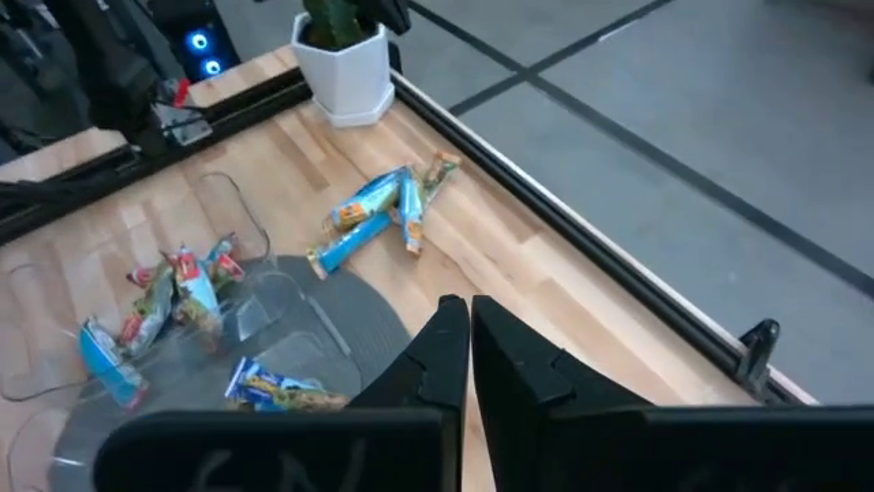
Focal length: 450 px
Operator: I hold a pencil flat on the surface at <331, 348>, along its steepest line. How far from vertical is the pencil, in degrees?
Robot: 87
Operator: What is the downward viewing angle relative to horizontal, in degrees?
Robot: 55
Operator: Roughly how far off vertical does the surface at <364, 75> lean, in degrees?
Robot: 7
